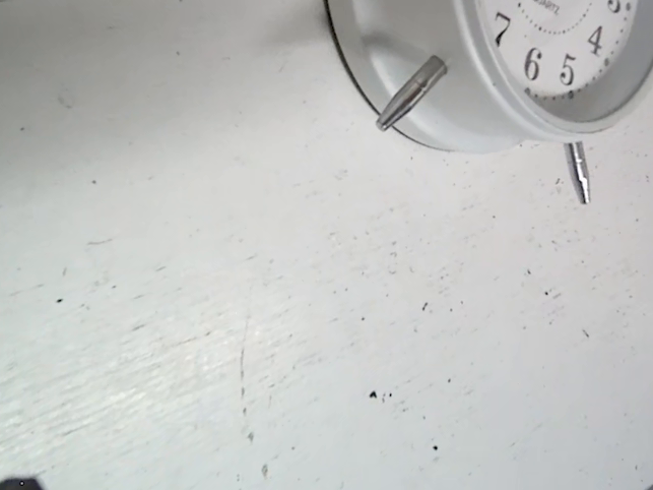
Query: the spot at <248, 148> further than 9 cm from cam
Write 1 for yes and 0 for no.
Result: 1
Query: Say the depth of the spot at <213, 448>. Reply in plain English.
Result: In camera coordinates, the spot at <213, 448> has a depth of 21.1 cm.
Query: Which is the more faraway one, the spot at <216, 383> or the spot at <78, 48>? Reply in plain English.
Result: Of the pair the spot at <216, 383> and the spot at <78, 48>, the one farther out is the spot at <216, 383>.
Query: What's the z-distance of the spot at <571, 392> from the camera? Reply in plain English.
Result: From where the picture was taken, the spot at <571, 392> is about 30.0 cm away.
Query: how far the spot at <465, 376> from the spot at <78, 48>
Reply in plain English.
Result: The real-world distance between the spot at <465, 376> and the spot at <78, 48> is approximately 17.3 cm.
Query: How far away from the viewer does the spot at <69, 383> sit? Reply in plain English.
Result: From the look of it, the spot at <69, 383> is 18.5 cm from the camera.
Query: Give the depth of the spot at <465, 376> relative to the camera. Reply in plain English.
Result: Seen from the camera, the spot at <465, 376> lies at a depth of 26.3 cm.
Query: Judging from the image, how far is the spot at <213, 448> from the spot at <69, 383>? Reply in plain English.
Result: Going straight from the spot at <213, 448> to the spot at <69, 383> covers 4.7 cm.
